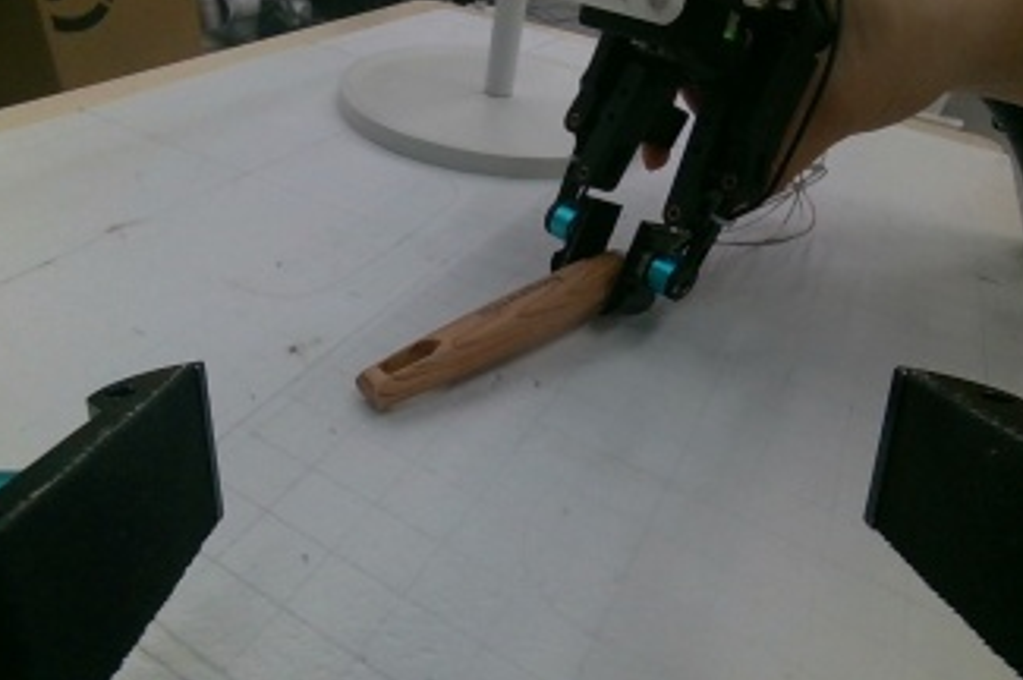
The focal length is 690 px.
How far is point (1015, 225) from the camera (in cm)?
43.3
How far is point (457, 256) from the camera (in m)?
0.32
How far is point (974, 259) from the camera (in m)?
0.38
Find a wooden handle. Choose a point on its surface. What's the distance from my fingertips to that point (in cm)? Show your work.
Where the fingertips would meet: at (533, 401), depth ≈ 11.4 cm
Wooden handle: at (536, 313), depth ≈ 25.9 cm
Ahead = object depth − fingertip depth = 25.9 − 11.4 = 14.5 cm
Right of the fingertips ≈ 1.3 cm
Down from the fingertips ≈ -2.4 cm
Distance = √(ahead² + right² + down²) = √(14.5² + 1.3² + (-2.4)²) = 14.8 cm
